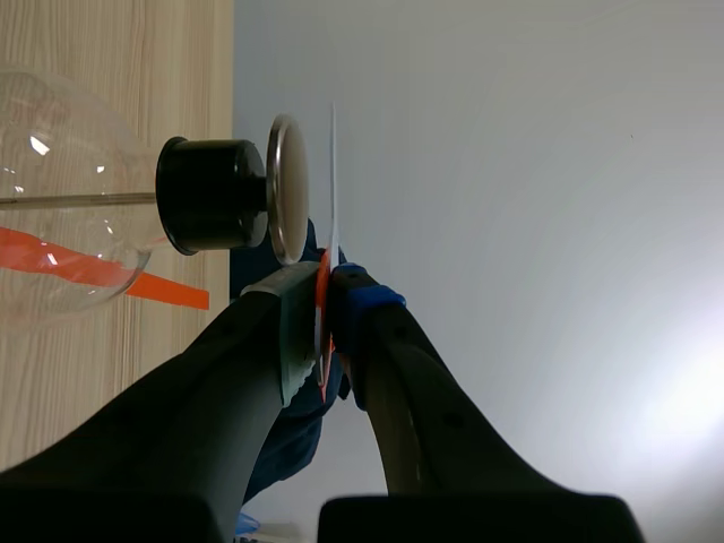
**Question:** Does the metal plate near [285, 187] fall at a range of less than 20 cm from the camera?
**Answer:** Yep

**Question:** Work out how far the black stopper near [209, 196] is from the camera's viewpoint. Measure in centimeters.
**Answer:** Approximately 13.1 cm

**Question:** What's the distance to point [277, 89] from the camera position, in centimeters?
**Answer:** Approximately 88.6 cm

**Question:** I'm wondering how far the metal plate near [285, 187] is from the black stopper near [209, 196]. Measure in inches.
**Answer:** Approximately 0.9 in

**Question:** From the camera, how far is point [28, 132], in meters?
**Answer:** Approximately 0.233 m

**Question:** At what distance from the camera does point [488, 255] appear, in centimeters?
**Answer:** Approximately 108.4 cm

